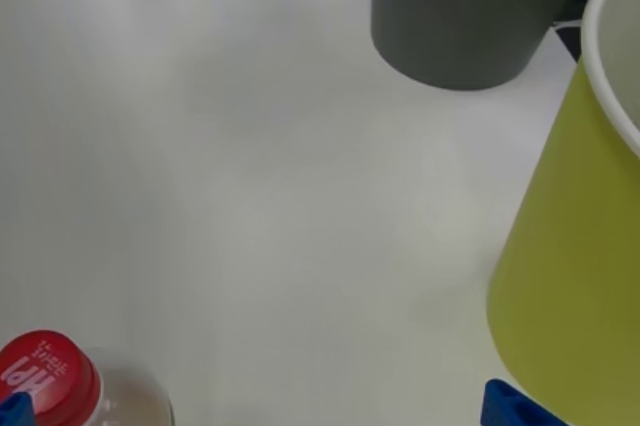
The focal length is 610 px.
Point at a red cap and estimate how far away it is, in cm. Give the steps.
Location: (62, 389)
Opposite edges: (3, 348), (89, 416)
Size in the image = √((89 - 3)² + (416 - 348)²) = 110 px
True size ≈ 3.6 cm
Depth = focal length × true size / size in the image = 610 × 3.6 / 110 = 20.0 cm
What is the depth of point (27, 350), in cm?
19.6
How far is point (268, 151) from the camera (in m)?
0.519
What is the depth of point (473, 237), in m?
0.467
